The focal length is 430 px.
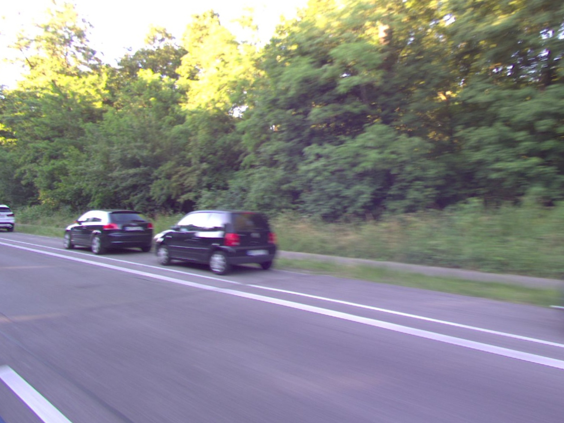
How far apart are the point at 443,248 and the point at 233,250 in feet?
19.3

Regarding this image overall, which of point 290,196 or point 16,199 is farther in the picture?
point 16,199

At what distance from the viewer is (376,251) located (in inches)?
517

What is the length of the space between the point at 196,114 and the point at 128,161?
519 cm

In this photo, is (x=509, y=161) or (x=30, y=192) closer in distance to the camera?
(x=509, y=161)

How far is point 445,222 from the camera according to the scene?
45.5 ft

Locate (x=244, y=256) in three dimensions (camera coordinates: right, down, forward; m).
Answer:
(-0.81, 0.96, 9.67)

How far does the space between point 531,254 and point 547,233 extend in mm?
914

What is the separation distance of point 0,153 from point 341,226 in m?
48.4

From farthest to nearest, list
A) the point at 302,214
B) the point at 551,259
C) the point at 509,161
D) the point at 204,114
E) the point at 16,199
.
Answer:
1. the point at 16,199
2. the point at 204,114
3. the point at 302,214
4. the point at 509,161
5. the point at 551,259

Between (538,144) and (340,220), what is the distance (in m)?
7.59

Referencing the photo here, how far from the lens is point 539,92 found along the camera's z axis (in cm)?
1317

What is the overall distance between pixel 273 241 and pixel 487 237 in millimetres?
6033

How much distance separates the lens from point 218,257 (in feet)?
31.7

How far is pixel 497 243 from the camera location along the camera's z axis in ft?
36.4

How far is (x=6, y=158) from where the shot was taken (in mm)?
46222

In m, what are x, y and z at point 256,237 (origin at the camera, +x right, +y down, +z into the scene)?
(-0.58, 0.57, 9.92)

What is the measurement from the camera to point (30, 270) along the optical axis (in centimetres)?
1056

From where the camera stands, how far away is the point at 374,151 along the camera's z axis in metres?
15.8

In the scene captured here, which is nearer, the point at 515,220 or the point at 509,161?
the point at 515,220

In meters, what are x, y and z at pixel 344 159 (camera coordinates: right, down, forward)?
(2.61, -2.08, 17.45)

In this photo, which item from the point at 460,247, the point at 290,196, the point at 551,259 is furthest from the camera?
the point at 290,196

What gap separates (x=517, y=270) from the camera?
10158 mm
